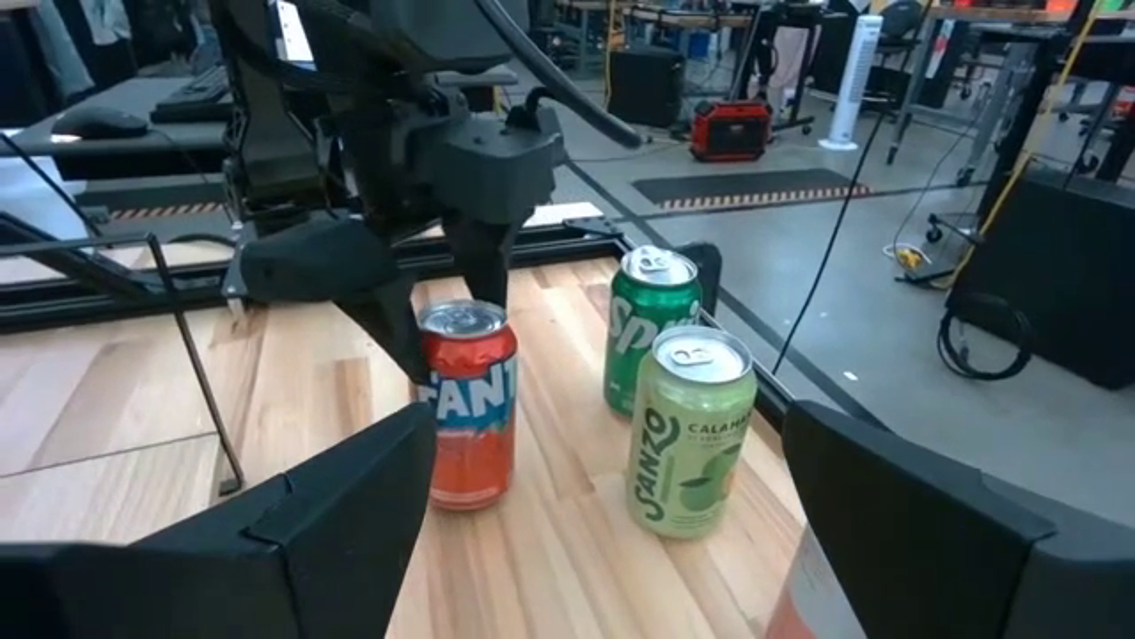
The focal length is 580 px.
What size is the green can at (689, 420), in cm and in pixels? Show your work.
Physical span ≈ 12.9 cm
Opposite edges: (664, 535), (710, 329)
Span in pixels = √((710 − 664)² + (535 − 329)²) = 211 px
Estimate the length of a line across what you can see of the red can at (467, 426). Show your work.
Physical span ≈ 13.0 cm
Opposite edges: (467, 300), (467, 508)
Span in pixels = 508 − 300 = 208 px
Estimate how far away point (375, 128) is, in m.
0.275
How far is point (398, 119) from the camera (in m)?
0.269
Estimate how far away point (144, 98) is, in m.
1.036
